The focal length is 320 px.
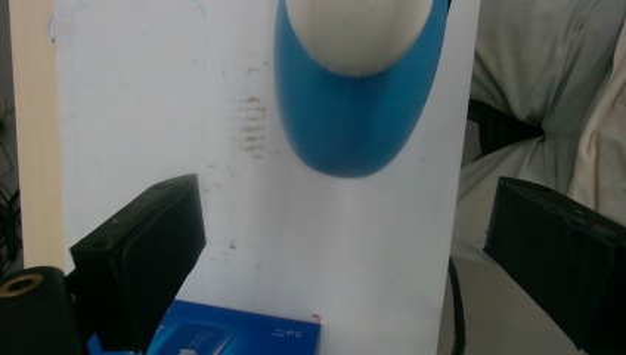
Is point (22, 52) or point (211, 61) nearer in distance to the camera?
point (211, 61)

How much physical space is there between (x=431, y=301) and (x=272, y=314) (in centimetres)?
19.4

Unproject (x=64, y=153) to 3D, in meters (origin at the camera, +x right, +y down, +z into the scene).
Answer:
(-0.329, -0.032, 0.421)

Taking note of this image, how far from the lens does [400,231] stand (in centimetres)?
36.7

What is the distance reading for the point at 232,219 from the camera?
1.298ft

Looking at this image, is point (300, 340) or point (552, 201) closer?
point (552, 201)

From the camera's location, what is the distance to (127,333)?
66mm

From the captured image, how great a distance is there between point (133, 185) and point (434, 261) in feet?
1.26

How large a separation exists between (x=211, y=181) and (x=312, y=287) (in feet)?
0.59

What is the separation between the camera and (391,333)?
38.2 centimetres

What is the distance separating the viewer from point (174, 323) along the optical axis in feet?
1.21

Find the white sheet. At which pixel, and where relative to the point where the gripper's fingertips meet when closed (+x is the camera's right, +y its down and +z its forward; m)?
(149,111), offset (-0.213, -0.088, 0.284)

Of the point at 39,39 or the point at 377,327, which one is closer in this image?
the point at 377,327

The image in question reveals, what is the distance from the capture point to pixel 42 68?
0.43m

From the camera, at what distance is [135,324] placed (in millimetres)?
66

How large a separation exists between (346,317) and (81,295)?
0.37m

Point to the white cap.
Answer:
[358, 33]

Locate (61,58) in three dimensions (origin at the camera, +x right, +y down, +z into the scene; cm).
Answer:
(-32.2, -15.2, 40.7)

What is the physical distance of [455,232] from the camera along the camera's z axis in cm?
48.8
